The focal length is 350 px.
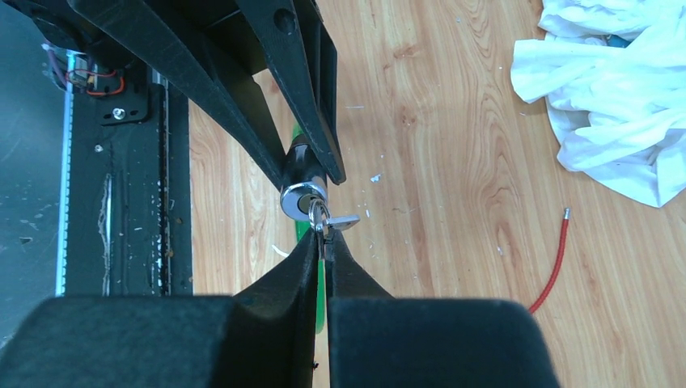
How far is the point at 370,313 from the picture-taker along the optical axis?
3.2cm

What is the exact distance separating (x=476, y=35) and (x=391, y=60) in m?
0.11

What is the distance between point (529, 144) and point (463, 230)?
0.13 meters

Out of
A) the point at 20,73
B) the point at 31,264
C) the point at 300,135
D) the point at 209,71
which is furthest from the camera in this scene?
the point at 20,73

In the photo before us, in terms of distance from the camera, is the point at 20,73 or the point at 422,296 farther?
the point at 20,73

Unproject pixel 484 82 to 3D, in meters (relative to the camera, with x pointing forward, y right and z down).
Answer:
(0.422, 0.177, -0.133)

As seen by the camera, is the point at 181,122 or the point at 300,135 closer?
the point at 300,135

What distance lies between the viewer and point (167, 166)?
1.450 feet

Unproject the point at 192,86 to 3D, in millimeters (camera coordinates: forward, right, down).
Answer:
(146, -62, -44)

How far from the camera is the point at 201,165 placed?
16.92 inches

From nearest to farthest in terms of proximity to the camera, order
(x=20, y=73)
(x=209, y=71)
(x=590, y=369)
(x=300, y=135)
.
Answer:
(x=209, y=71)
(x=300, y=135)
(x=590, y=369)
(x=20, y=73)

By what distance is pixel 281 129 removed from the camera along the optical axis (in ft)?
1.42

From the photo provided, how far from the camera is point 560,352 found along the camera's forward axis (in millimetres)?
361

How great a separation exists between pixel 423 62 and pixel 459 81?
0.05 meters

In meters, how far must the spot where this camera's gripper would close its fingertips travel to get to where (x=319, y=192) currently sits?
0.02

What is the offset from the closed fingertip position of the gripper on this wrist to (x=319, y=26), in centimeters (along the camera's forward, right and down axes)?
(2.2, -0.4, -10.1)

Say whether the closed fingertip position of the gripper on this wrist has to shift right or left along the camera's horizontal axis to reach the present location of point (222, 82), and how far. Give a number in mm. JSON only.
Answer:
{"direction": "left", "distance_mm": 44}

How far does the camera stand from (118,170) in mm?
434

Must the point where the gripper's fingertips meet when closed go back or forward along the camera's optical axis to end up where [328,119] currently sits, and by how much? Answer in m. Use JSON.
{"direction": "forward", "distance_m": 0.032}

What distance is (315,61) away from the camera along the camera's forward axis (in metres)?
0.17

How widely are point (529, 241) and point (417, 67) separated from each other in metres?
0.24

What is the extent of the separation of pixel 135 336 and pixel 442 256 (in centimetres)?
38.6

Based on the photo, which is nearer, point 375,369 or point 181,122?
point 375,369

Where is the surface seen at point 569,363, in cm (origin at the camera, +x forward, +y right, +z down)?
(35.9, 24.0, 17.9)

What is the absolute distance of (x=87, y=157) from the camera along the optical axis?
1.441 feet

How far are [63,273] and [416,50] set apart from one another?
0.51 metres

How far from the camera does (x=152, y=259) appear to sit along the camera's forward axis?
0.41 m
